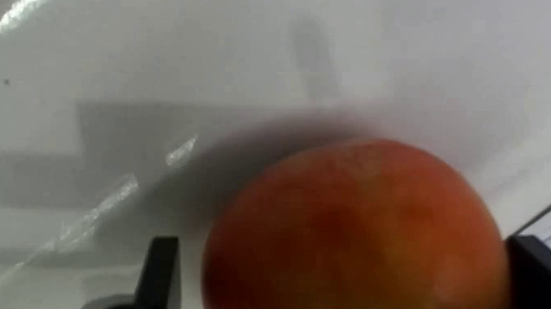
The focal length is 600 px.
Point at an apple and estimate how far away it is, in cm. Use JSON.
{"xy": [357, 276], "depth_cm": 12.5}
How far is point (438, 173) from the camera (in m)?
0.141
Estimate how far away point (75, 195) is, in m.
0.167
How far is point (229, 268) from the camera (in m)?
0.140
